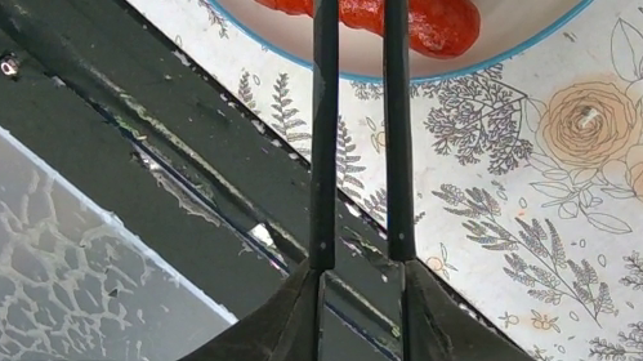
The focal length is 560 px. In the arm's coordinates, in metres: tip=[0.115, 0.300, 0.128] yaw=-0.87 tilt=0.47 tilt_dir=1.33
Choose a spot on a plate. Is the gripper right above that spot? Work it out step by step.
Plate: at (528, 9)
Spot straight below the gripper: (441, 114)
Error right in the image ≈ 0.033 m
Error up in the image ≈ 0.049 m
Image right, in the arm's axes = (cos(yaw), sin(yaw)) = (cos(-0.87), sin(-0.87)) = (0.645, -0.764)
Image up, in the arm's axes = (-sin(yaw), cos(yaw)) = (0.764, 0.645)
Move = error right · image right + error up · image up = 0.033 · (0.645, -0.764) + 0.049 · (0.764, 0.645) = (0.059, 0.006) m
New position = tip + move = (0.115, 0.300) + (0.059, 0.006) = (0.174, 0.306) m
Distance to move = √(0.059² + 0.006²) = 0.059 m
Lined up (within 0.02 m)? 0.059 ≥ 0.02, so no
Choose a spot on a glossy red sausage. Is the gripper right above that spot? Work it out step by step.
Glossy red sausage: at (445, 18)
Spot straight below the gripper: (441, 114)
Error right in the image ≈ 0.005 m
Error up in the image ≈ 0.048 m
Image right, in the arm's axes = (cos(yaw), sin(yaw)) = (cos(-0.87), sin(-0.87)) = (0.645, -0.764)
Image up, in the arm's axes = (-sin(yaw), cos(yaw)) = (0.764, 0.645)
Move = error right · image right + error up · image up = 0.005 · (0.645, -0.764) + 0.048 · (0.764, 0.645) = (0.040, 0.027) m
New position = tip + move = (0.115, 0.300) + (0.040, 0.027) = (0.155, 0.327) m
Distance to move = √(0.040² + 0.027²) = 0.048 m
Lined up (within 0.02 m)? 0.048 ≥ 0.02, so no
